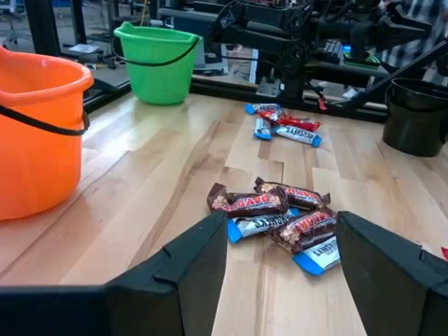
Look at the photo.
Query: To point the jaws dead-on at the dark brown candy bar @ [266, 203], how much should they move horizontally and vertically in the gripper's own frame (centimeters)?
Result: right by 0.1 cm / down by 9.8 cm
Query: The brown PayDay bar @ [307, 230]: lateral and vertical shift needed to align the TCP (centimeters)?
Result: right by 4.2 cm / down by 10.7 cm
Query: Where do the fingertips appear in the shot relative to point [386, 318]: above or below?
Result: above
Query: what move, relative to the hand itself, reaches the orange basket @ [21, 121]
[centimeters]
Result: left by 18.9 cm / up by 1.3 cm / forward by 13.0 cm
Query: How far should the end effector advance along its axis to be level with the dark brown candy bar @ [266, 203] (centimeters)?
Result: 21.6 cm
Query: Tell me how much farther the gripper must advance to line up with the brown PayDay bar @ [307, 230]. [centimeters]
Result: 17.4 cm
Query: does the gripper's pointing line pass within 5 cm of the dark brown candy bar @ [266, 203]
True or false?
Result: false
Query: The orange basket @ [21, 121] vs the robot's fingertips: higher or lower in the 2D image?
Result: higher
